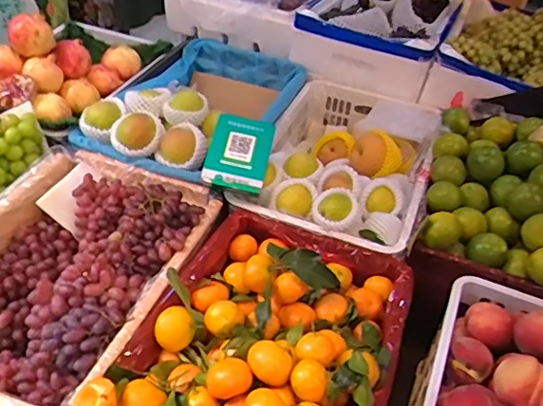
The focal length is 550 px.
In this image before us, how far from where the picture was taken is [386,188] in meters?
1.02

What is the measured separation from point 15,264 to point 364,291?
0.58 meters

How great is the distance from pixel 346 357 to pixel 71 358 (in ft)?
1.25

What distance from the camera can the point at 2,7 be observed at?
1802 millimetres

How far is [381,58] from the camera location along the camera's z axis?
1.31 m

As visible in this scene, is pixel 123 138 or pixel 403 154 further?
pixel 403 154

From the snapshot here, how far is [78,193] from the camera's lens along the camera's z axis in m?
1.00

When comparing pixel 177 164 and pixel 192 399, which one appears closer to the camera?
pixel 192 399

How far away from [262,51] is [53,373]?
95.8cm

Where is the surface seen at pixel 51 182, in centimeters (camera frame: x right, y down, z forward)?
(-40.6, -3.8, 101.3)

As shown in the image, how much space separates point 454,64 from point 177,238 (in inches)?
31.48

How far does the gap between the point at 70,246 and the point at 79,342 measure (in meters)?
0.25

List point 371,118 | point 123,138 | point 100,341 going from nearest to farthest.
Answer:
point 100,341 < point 123,138 < point 371,118

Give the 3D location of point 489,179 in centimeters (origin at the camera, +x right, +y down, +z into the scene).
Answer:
(42.3, -4.5, 106.4)

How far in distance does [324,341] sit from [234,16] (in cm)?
99.6

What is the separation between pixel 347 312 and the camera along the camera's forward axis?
2.787 ft

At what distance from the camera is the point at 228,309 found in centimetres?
79.8

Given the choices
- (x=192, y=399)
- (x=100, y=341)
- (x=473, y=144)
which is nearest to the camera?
(x=192, y=399)

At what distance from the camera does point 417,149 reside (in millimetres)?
1225

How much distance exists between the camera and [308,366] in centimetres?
69.0

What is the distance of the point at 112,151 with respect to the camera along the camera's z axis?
1036 millimetres

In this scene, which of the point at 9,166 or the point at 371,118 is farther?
the point at 371,118

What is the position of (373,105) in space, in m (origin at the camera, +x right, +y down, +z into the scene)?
(0.253, -0.241, 1.358)
